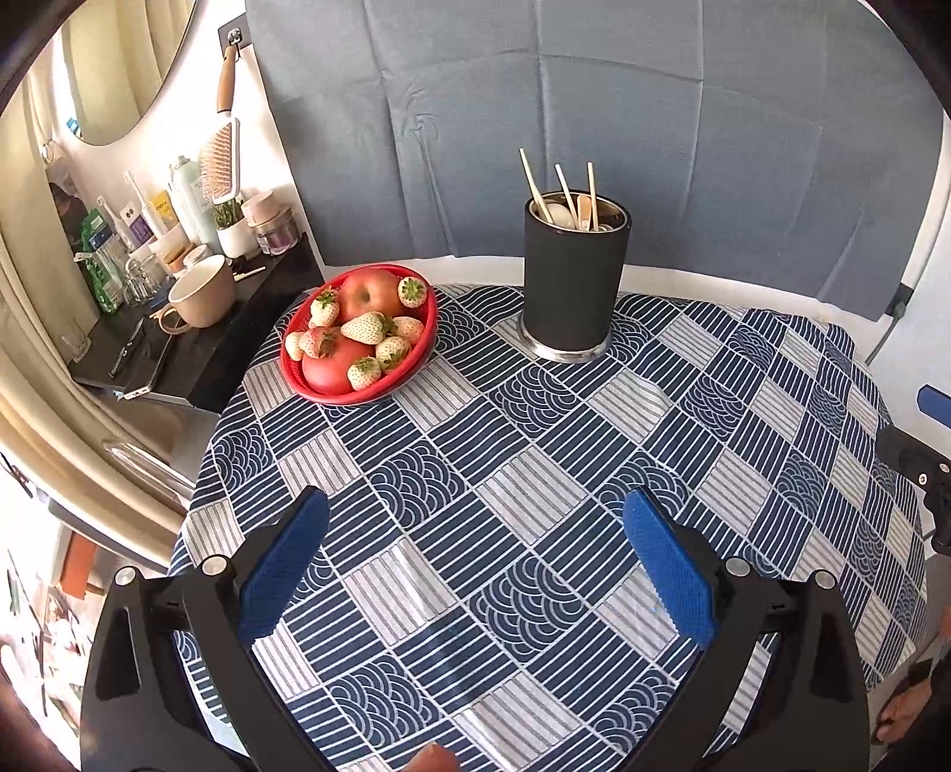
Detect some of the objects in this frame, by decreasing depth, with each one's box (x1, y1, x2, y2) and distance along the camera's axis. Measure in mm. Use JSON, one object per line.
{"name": "small potted plant", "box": [213, 198, 261, 260], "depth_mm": 474}
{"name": "beige mug", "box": [155, 255, 236, 335], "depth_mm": 371}
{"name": "red apple", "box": [338, 268, 405, 323], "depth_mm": 357}
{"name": "white strawberry", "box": [398, 277, 427, 308], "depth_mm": 355}
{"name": "white strawberry", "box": [285, 332, 304, 362], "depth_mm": 354}
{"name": "white strawberry", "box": [393, 316, 424, 346], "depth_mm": 350}
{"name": "white strawberry", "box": [311, 289, 340, 327], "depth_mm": 342}
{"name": "white strawberry", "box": [375, 337, 411, 373], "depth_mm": 332}
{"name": "red apple", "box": [301, 327, 375, 396], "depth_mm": 332}
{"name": "black cylindrical container", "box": [519, 196, 631, 362], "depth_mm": 328}
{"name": "white strawberry", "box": [341, 311, 393, 346], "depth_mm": 328}
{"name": "wooden hair brush", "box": [200, 45, 240, 204], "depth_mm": 324}
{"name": "white strawberry", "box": [347, 357, 382, 391], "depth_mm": 320}

